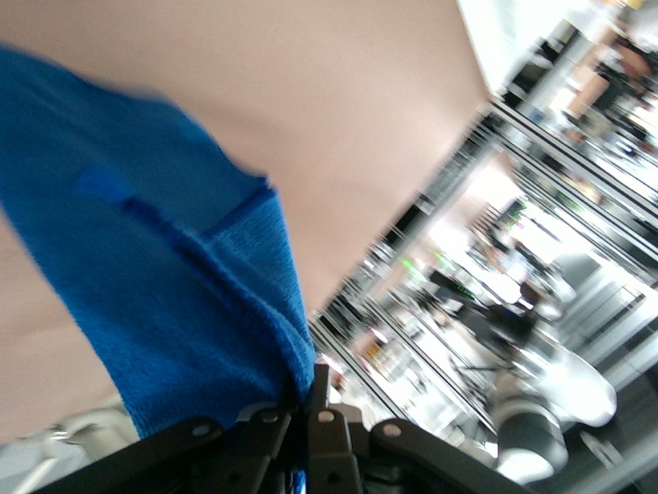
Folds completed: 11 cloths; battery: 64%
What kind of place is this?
It looks like a cluttered indoor lab or workshop with metal framing and equipment.
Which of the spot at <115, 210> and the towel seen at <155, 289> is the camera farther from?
the spot at <115, 210>
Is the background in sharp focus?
No, the background is blurry, with some bright, washed-out patches.
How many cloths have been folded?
11 cloths
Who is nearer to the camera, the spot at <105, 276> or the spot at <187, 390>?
the spot at <187, 390>
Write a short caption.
Gripper holding a blue cloth
